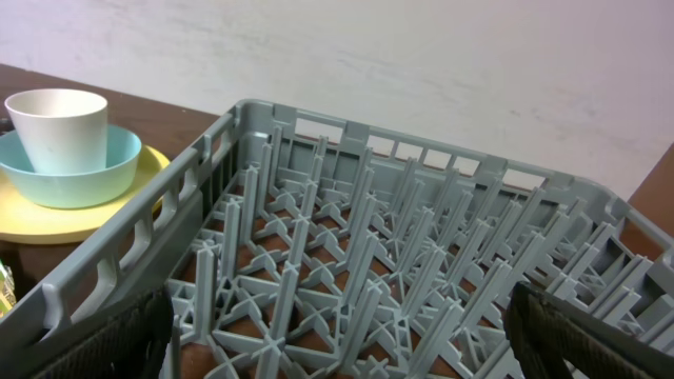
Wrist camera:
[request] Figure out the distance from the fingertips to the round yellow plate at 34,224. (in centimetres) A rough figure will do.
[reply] ~33 cm
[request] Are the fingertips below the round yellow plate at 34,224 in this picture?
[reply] yes
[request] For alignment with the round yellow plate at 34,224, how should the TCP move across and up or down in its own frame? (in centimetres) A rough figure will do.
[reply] left: 27 cm and down: 8 cm
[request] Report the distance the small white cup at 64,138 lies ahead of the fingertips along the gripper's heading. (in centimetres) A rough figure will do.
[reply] ~22 cm
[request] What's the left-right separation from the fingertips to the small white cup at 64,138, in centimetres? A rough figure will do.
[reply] left: 25 cm
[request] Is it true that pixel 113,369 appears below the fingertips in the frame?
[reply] yes
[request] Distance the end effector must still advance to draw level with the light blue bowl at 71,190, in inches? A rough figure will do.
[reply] ~8 in
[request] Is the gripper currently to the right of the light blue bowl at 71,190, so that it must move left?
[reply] yes
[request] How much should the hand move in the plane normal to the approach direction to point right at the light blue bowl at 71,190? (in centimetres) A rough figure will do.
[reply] left: 24 cm and down: 6 cm
